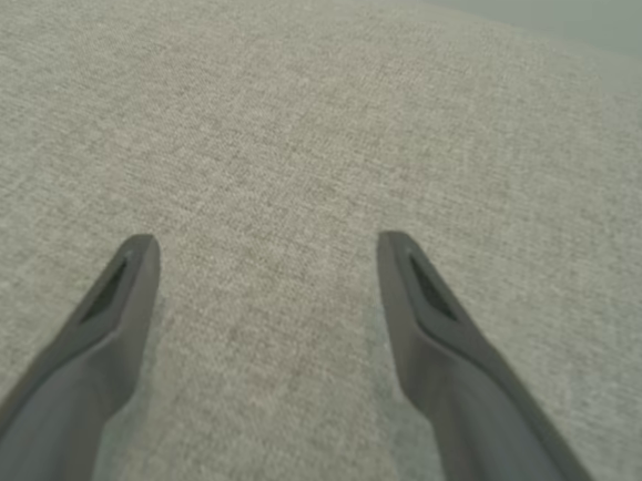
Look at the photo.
Which has more distance from the camera: the spot at pixel (212, 119) or the spot at pixel (206, 324)? The spot at pixel (212, 119), it's more distant.
Which has more distance from the camera: the spot at pixel (345, 382) or the spot at pixel (597, 229)? The spot at pixel (597, 229), it's more distant.
Which has more distance from the camera: the spot at pixel (582, 96) or the spot at pixel (72, 128)? The spot at pixel (582, 96), it's more distant.
Say whether the spot at pixel (119, 355) is located less than 5.7 inches from the camera that shot this. Yes.
Kindly provide the distance between the spot at pixel (119, 355) and the spot at pixel (582, 96). No need to be exact. Roughly 7 inches.
How much is the distance from the spot at pixel (206, 324) to the spot at pixel (72, 128)? No need to be exact. Somewhere around 3 inches.
Give the 3D distance separating the spot at pixel (212, 119) and the spot at pixel (345, 382). No need to be exact. roughly 3 inches
